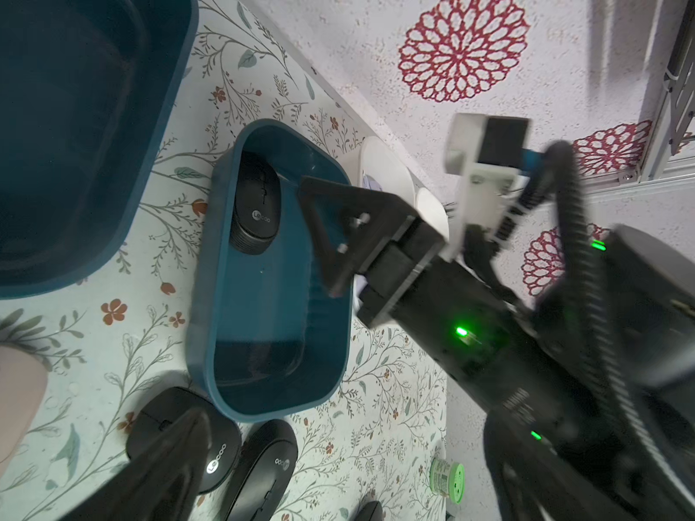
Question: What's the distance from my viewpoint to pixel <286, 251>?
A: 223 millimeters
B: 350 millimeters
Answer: B

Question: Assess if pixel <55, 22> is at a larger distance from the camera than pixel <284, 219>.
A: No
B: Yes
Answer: A

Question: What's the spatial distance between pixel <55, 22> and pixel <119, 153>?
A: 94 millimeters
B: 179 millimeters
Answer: A

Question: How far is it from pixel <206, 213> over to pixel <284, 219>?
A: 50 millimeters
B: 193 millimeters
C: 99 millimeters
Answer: C

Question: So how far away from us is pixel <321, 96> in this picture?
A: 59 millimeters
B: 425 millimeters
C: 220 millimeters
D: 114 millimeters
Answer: B

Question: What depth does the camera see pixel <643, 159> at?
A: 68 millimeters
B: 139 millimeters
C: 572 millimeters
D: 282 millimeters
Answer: C

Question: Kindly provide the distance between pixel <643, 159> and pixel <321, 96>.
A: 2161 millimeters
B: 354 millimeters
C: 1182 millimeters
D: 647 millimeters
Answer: D

